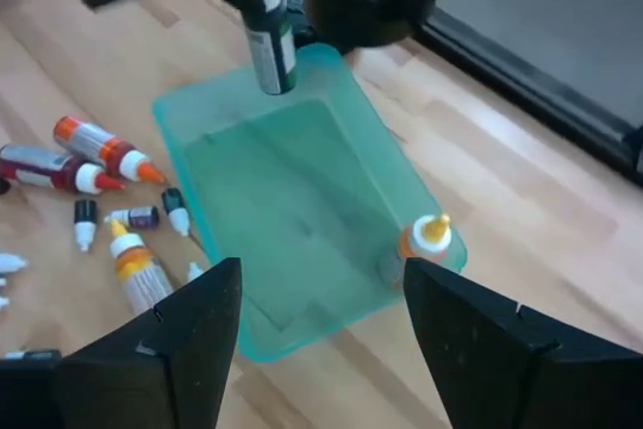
(1) In a mirrored, selfie-style preview of this shot, which way from the yellow bottle seen at [142, 274] is the red-capped bottle seen at [27, 165]: left or right?
Solution: Right
(2) To get the yellow bottle seen at [142, 274] centred in the shot as soon as possible, should the camera turn right or left?
Solution: Left
